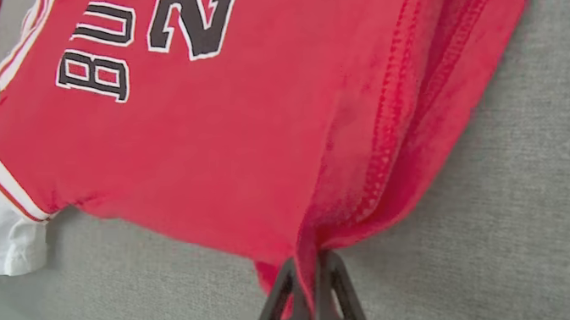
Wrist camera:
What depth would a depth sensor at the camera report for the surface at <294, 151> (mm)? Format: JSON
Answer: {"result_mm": 163}
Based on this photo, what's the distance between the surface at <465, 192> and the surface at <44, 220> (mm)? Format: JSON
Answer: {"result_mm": 263}
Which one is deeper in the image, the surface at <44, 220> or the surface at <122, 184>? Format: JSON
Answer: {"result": "surface at <44, 220>"}
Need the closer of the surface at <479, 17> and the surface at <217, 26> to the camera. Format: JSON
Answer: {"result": "surface at <479, 17>"}
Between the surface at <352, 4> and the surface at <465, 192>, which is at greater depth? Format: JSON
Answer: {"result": "surface at <352, 4>"}
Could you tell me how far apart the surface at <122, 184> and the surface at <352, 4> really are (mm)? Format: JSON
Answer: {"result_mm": 147}
